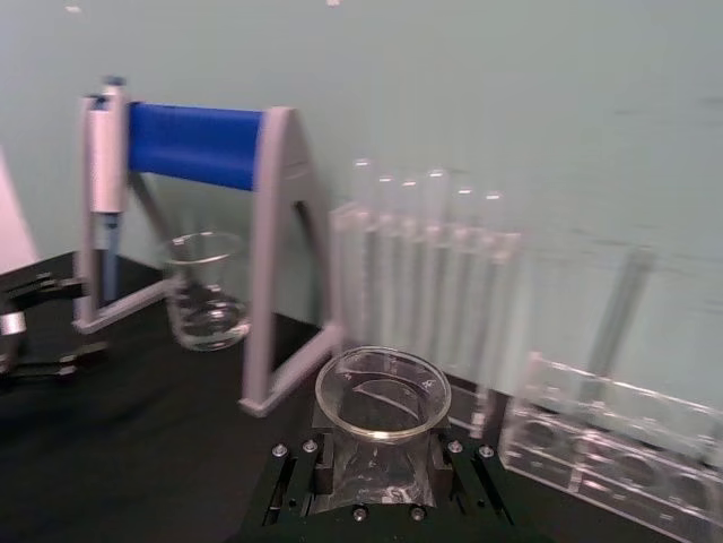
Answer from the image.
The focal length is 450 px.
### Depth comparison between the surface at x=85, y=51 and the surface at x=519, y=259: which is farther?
surface at x=85, y=51

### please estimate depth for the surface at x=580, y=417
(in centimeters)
39.9

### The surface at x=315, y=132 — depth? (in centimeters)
45.2

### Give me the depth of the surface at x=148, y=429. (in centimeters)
40.0

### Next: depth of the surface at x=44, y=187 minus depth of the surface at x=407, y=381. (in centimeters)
65.8

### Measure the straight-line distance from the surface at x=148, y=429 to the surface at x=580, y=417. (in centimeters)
39.1

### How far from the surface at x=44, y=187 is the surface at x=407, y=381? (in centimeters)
91.7

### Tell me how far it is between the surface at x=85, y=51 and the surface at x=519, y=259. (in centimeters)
63.0

